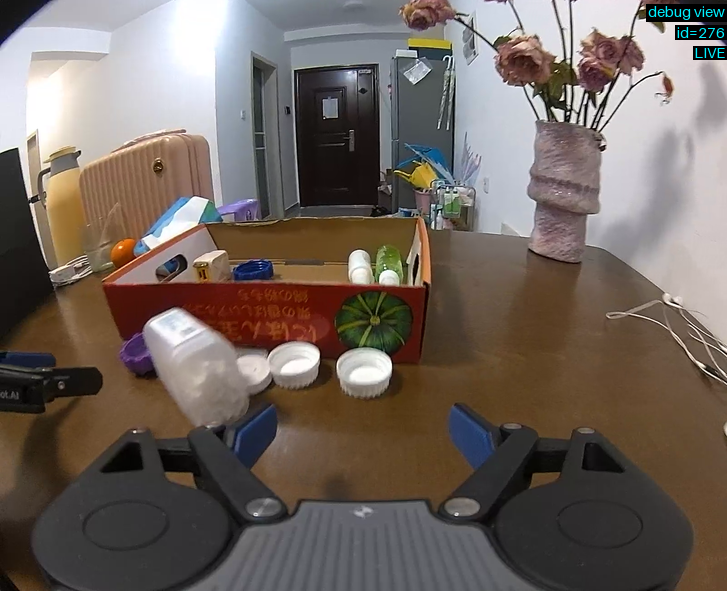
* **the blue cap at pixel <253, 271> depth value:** 41.8 cm
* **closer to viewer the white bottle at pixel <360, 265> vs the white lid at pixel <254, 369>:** the white lid
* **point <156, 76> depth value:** 194.6 cm
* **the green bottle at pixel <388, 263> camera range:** 39.4 cm
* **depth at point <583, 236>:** 48.6 cm
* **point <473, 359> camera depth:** 27.8 cm
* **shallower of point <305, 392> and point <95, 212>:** point <305, 392>
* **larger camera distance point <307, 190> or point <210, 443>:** point <307, 190>
